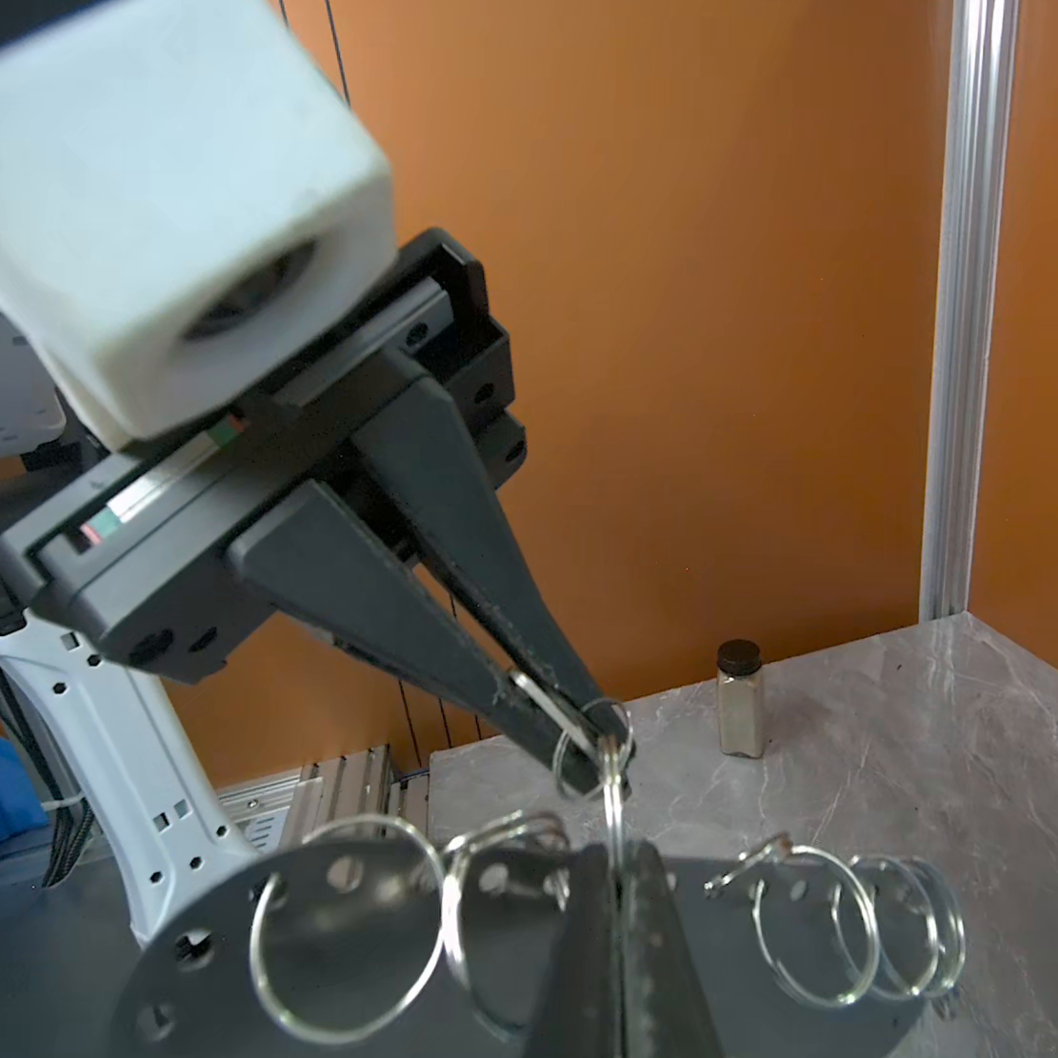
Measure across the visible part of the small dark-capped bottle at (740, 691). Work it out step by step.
Actual size: about 11.4 cm
Edges: (739, 639), (743, 757)
Size in pixels = sqrt((743 - 739)^2 + (757 - 639)^2) = 118 px
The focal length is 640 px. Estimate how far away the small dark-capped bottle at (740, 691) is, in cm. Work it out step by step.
Distance from the camera = focal length * actual size / size in pixels = 640 * 11.4 / 118 = 61.8 cm
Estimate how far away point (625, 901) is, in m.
0.079
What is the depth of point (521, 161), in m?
0.598
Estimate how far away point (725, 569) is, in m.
0.779
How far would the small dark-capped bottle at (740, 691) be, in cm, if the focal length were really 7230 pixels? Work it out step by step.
Distance from the camera = focal length * actual size / size in pixels = 7230 * 11.4 / 118 = 698.5 cm
